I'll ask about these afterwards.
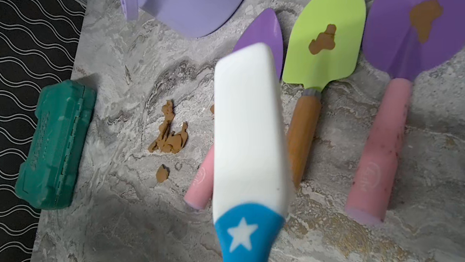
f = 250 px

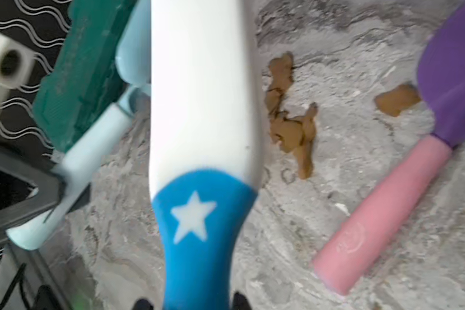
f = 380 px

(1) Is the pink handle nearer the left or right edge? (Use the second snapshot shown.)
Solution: Right
